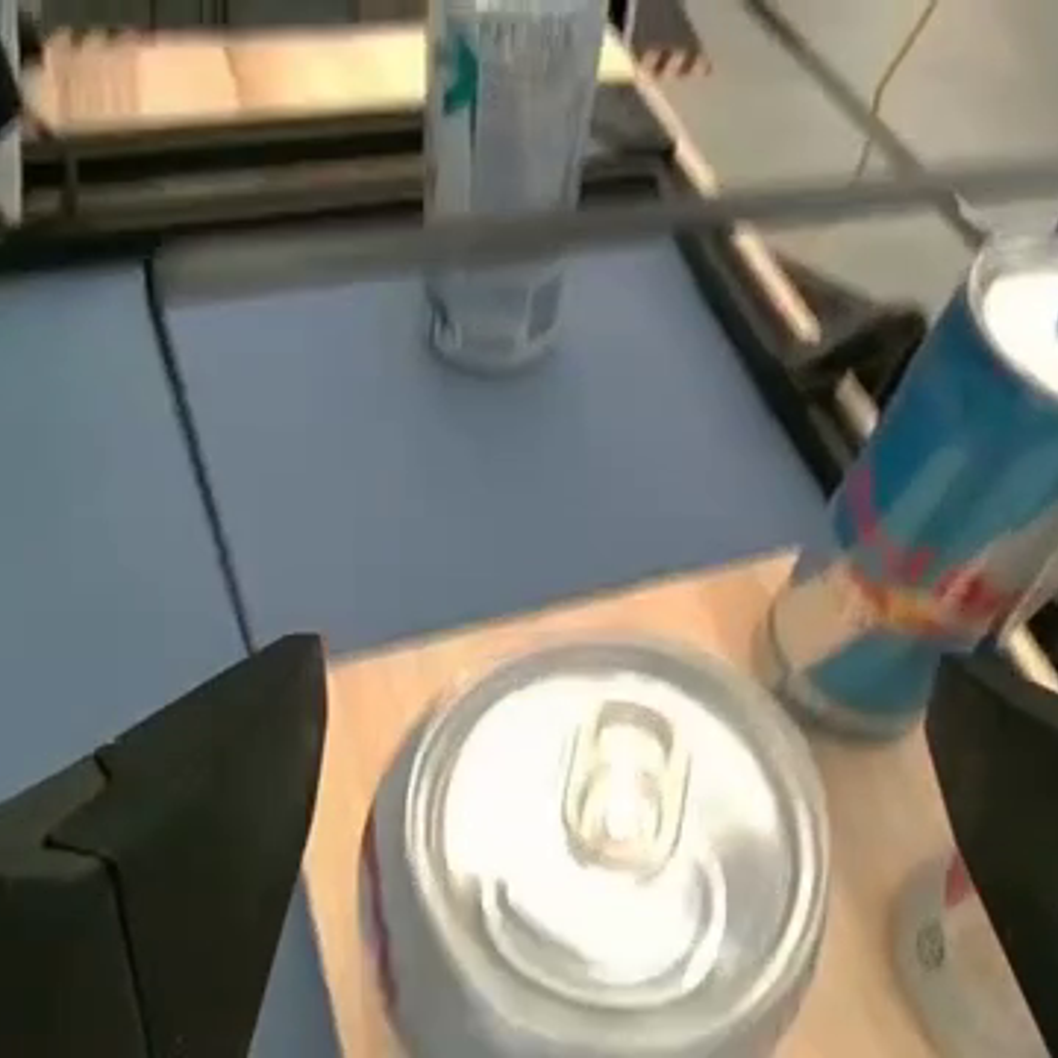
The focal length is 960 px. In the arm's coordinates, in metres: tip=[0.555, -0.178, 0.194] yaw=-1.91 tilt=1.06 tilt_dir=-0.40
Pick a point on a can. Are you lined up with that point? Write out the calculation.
Can: at (595, 853)
Where the gripper would land if it went straight down: (619, 772)
Offset right in the image ≈ -0.003 m
Offset up in the image ≈ -0.010 m
Image right, in the arm's axes = (cos(yaw), sin(yaw)) = (cos(-1.91), sin(-1.91)) = (-0.333, -0.943)
Image up, in the arm's axes = (-sin(yaw), cos(yaw)) = (0.943, -0.333)
Move = offset right × image right + offset up × image up = -0.003 × (-0.333, -0.943) + (-0.010) × (0.943, -0.333) = (-0.008, 0.006) m
New position = tip + move = (0.555, -0.178) + (-0.008, 0.006) = (0.547, -0.172) m
Distance to move = √((-0.008)² + 0.006²) = 0.010 m
Lined up (within 0.02 m)? 0.010 < 0.02, so yes
